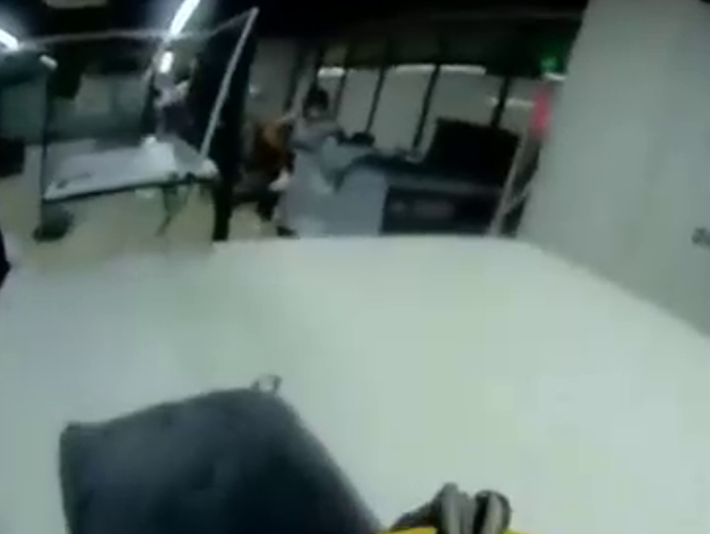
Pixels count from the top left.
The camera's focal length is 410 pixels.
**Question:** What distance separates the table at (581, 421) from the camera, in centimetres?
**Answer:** roughly 34.7 cm

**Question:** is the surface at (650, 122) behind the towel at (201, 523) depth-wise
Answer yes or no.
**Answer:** yes

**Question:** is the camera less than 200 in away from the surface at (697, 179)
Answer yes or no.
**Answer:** yes

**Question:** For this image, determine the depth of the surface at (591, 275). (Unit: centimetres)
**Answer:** roughly 92.0 cm

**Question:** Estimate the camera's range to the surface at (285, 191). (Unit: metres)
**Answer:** roughly 3.004 m

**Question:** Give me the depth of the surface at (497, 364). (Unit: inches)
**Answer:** roughly 17.2 in

